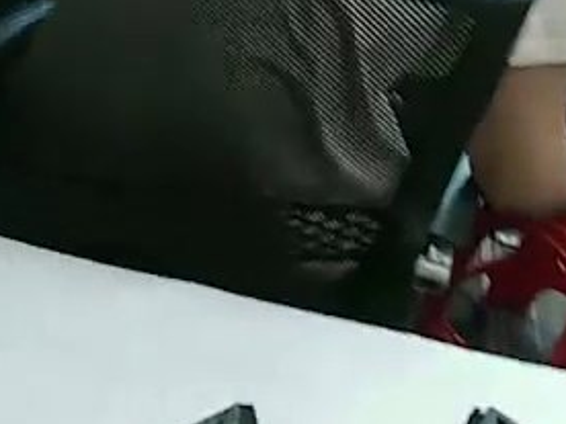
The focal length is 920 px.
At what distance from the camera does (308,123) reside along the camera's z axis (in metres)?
0.632

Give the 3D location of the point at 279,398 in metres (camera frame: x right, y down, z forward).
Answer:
(-0.002, 0.093, 0.456)

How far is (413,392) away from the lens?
1.564 ft

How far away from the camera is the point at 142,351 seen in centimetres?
46.3

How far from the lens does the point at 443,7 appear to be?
21.12 inches

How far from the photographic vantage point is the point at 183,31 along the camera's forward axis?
1.968 ft

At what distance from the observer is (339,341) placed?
49.5 cm

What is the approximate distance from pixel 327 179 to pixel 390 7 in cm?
15.0

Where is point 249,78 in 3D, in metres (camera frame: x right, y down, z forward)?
(-0.022, -0.087, 0.614)

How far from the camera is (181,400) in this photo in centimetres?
44.3

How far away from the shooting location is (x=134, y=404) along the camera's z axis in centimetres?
43.6

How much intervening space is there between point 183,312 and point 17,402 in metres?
0.101

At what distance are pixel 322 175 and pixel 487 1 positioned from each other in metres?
0.188

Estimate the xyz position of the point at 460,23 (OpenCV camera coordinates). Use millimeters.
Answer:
(102, -108, 542)

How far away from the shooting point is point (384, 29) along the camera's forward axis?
0.561m

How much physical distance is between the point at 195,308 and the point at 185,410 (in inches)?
2.78
